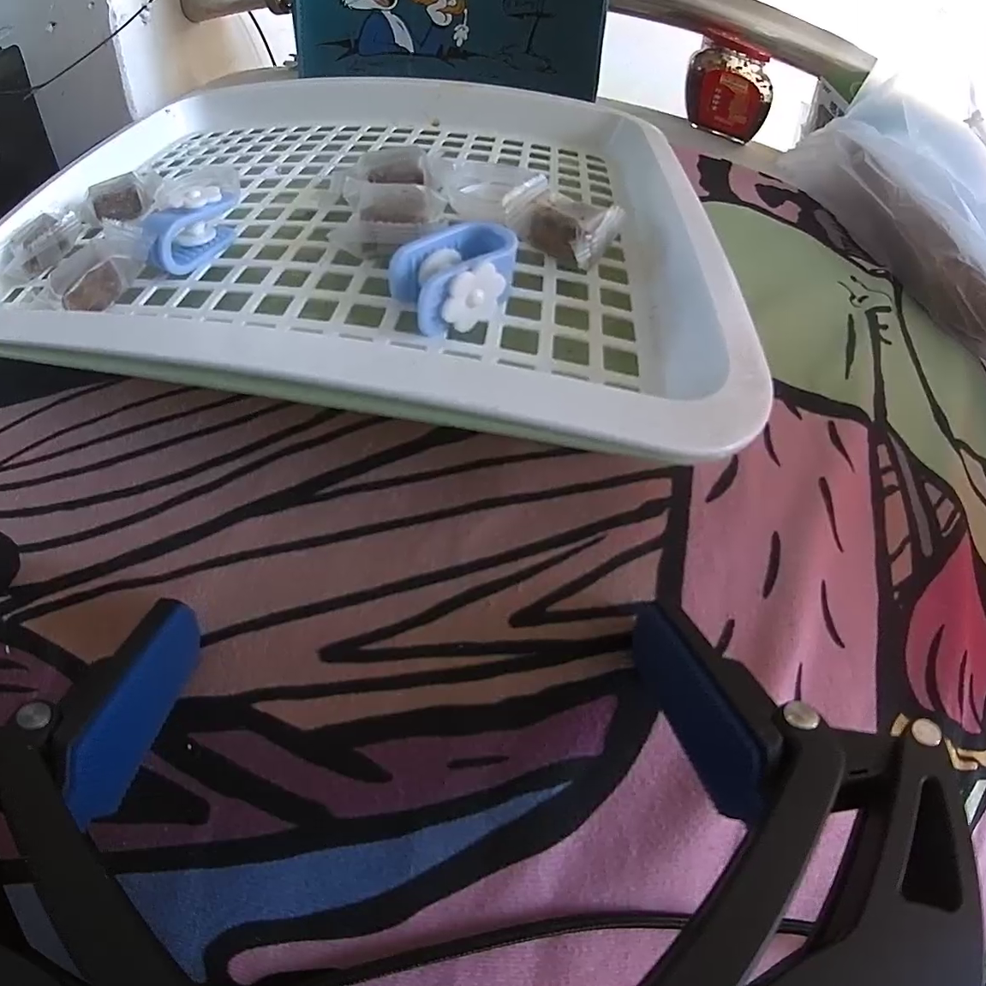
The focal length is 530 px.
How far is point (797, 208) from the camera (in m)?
0.253
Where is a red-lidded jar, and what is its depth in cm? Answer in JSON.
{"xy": [729, 95], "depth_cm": 31.5}
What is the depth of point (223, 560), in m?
0.122
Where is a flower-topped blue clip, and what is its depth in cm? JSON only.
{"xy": [457, 273], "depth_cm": 13.8}
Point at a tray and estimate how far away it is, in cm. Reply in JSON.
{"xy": [638, 358], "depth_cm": 14.8}
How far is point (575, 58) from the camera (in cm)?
31.0
